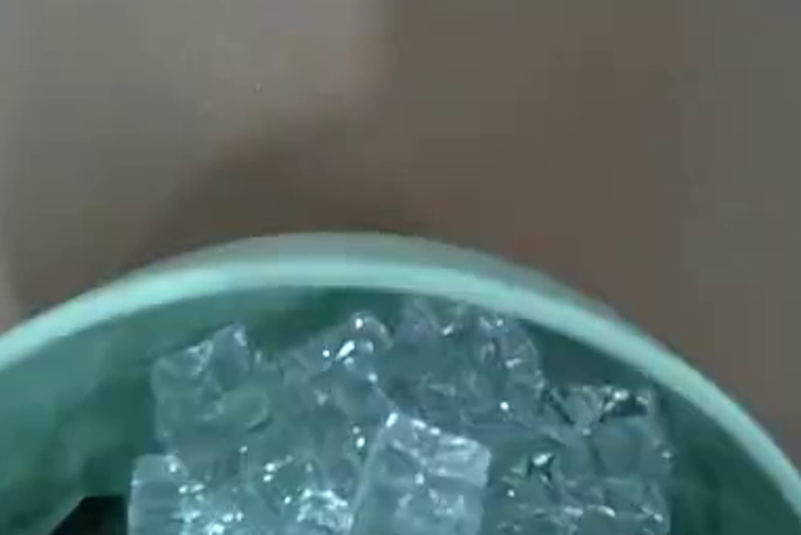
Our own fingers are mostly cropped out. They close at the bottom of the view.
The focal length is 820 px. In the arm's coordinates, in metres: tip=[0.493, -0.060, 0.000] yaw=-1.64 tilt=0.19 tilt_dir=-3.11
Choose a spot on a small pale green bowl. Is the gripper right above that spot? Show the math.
Small pale green bowl: pixel (38, 422)
Going straight down, the gripper lands at: (373, 510)
Gap right in the image ≈ -0.047 m
Gap up in the image ≈ 0.036 m
Image right, in the arm's axes = (cos(yaw), sin(yaw)) = (cos(-1.64), sin(-1.64)) = (-0.069, -0.998)
Image up, in the arm's axes = (-sin(yaw), cos(yaw)) = (0.998, -0.069)
Move = gap right * image right + gap up * image up = -0.047 * (-0.069, -0.998) + 0.036 * (0.998, -0.069) = (0.039, 0.044) m
New position = tip + move = (0.493, -0.060) + (0.039, 0.044) = (0.532, -0.016) m
Distance to move = sqrt(0.039^2 + 0.044^2) = 0.059 m
Lined up (within 0.02 m)? 0.059 >= 0.02, so no
